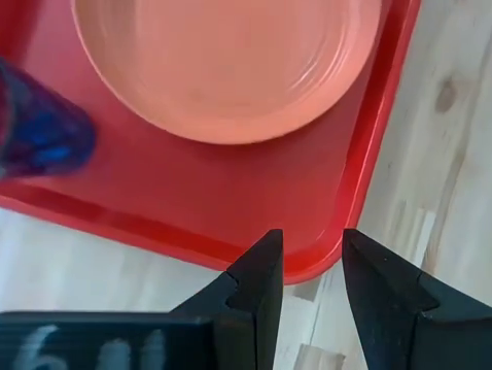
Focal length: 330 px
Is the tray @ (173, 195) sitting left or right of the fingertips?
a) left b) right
a
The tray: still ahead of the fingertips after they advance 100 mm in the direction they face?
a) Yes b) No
a
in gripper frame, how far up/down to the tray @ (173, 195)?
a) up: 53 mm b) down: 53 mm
b
